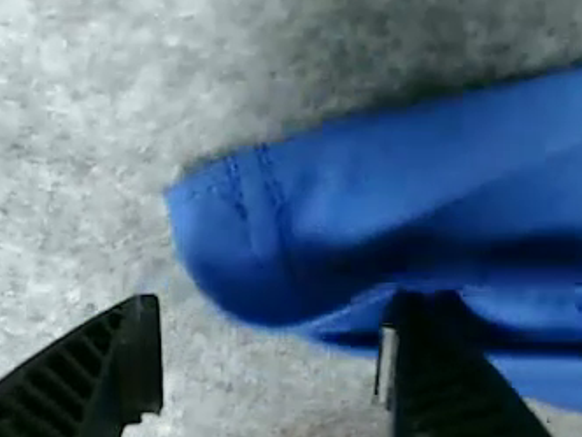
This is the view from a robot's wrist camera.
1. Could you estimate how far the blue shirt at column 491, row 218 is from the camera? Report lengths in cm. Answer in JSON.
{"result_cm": 14.3}
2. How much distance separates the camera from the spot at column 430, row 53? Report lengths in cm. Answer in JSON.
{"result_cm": 12.3}
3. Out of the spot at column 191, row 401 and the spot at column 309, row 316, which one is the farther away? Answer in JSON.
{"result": "spot at column 191, row 401"}
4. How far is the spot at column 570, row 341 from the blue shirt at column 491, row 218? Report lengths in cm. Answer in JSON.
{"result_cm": 3.3}
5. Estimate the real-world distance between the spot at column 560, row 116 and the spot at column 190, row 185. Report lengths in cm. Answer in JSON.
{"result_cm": 6.0}
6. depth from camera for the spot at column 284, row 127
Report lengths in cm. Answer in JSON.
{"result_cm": 13.2}
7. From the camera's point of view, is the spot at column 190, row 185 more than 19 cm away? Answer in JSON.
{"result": false}
